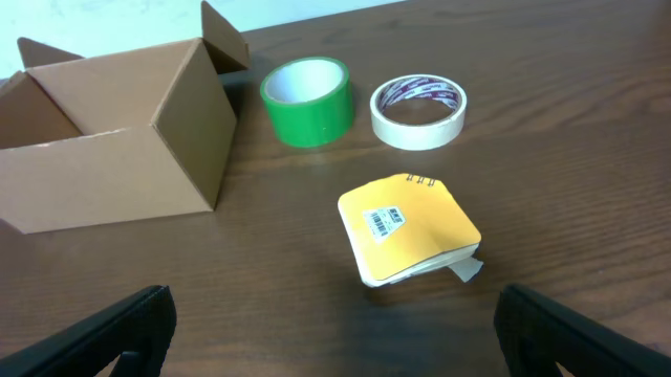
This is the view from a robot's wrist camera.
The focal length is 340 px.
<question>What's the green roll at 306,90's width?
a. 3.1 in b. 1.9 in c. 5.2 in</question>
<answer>a. 3.1 in</answer>
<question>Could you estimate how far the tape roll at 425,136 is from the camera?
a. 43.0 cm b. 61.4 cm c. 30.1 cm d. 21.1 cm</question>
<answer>c. 30.1 cm</answer>
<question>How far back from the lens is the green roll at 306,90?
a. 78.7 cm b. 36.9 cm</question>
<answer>b. 36.9 cm</answer>
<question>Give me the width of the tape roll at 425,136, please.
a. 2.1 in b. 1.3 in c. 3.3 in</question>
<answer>c. 3.3 in</answer>
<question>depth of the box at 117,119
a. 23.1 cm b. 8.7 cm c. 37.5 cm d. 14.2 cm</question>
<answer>c. 37.5 cm</answer>
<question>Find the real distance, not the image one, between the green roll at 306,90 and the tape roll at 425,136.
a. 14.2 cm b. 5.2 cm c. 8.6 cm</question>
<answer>a. 14.2 cm</answer>
